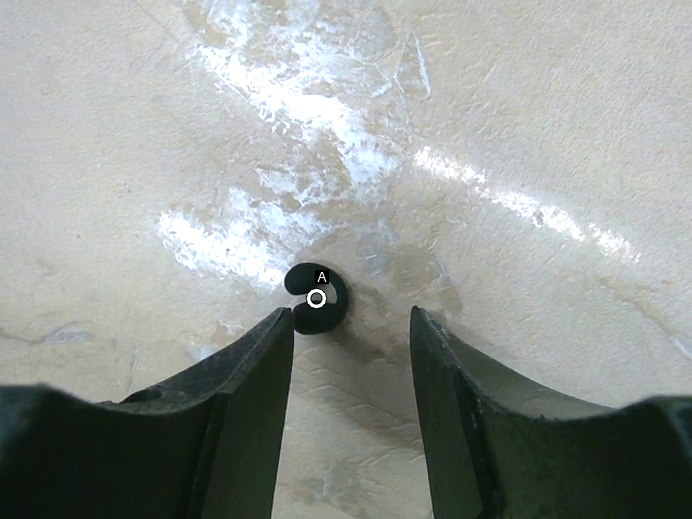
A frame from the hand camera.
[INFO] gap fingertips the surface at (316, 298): 2 cm.
